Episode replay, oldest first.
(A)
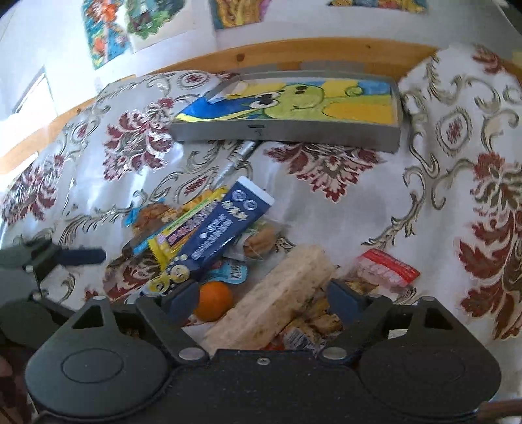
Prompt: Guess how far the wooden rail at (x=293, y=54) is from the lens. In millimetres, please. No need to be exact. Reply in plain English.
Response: From the viewpoint of this photo, the wooden rail at (x=293, y=54) is 437 millimeters away.

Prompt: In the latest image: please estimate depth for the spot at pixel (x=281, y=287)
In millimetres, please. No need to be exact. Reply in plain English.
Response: The camera sees the spot at pixel (x=281, y=287) at a depth of 179 millimeters.

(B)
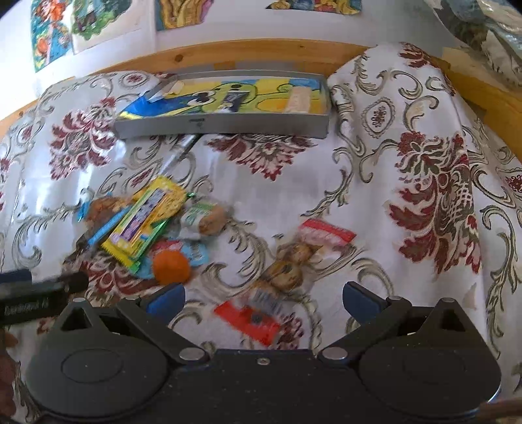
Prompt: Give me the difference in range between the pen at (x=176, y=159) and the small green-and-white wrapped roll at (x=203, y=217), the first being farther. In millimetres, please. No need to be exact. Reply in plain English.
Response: Relative to the small green-and-white wrapped roll at (x=203, y=217), the pen at (x=176, y=159) is further back by 72 millimeters.

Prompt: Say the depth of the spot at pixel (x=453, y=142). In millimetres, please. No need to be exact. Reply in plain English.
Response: Relative to the camera, the spot at pixel (x=453, y=142) sits at a depth of 188 millimeters.

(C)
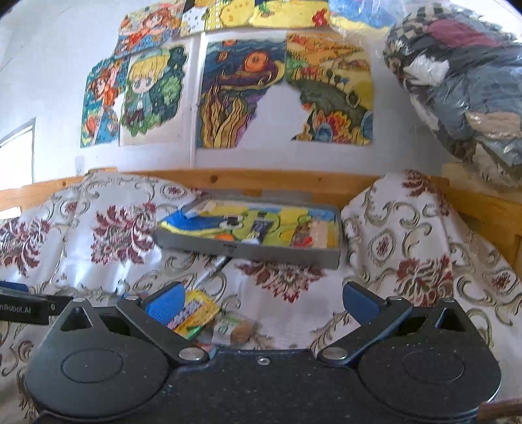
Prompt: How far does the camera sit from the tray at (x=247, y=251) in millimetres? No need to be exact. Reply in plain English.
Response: The camera is separated from the tray at (x=247, y=251) by 413 millimeters.

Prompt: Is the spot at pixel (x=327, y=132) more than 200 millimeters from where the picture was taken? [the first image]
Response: yes

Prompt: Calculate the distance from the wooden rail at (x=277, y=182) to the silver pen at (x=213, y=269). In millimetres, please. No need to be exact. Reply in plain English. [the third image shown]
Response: The actual distance between the wooden rail at (x=277, y=182) and the silver pen at (x=213, y=269) is close to 328 millimeters.

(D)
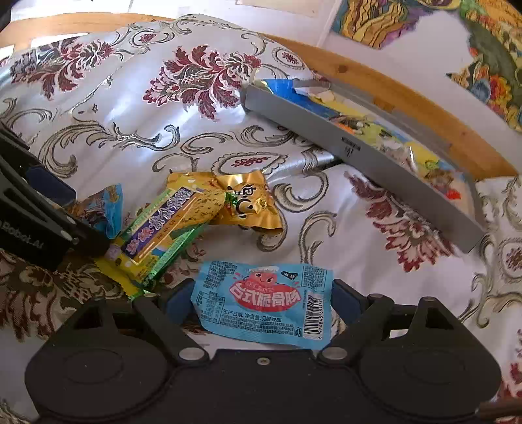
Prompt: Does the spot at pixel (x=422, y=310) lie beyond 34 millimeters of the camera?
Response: yes

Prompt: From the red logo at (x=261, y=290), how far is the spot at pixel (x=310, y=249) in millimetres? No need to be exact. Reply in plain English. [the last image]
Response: In the real scene, the red logo at (x=261, y=290) and the spot at pixel (x=310, y=249) are separated by 80 millimeters, point to point.

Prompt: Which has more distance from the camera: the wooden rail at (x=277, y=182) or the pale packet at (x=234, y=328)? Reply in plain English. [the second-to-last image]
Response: Between the pale packet at (x=234, y=328) and the wooden rail at (x=277, y=182), the greater distance from the camera belongs to the wooden rail.

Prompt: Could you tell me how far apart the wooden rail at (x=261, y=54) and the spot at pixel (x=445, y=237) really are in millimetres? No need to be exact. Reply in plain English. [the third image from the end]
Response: The actual distance between the wooden rail at (x=261, y=54) and the spot at pixel (x=445, y=237) is close to 523 millimeters.

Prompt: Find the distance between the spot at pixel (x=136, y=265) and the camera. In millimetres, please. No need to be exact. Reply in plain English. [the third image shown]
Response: The spot at pixel (x=136, y=265) appears at a camera distance of 420 millimeters.

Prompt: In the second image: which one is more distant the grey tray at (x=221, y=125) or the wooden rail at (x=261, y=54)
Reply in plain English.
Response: When the grey tray at (x=221, y=125) and the wooden rail at (x=261, y=54) are compared by camera distance, the farther is the wooden rail.

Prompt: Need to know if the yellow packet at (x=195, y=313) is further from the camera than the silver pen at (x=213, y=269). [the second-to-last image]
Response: no

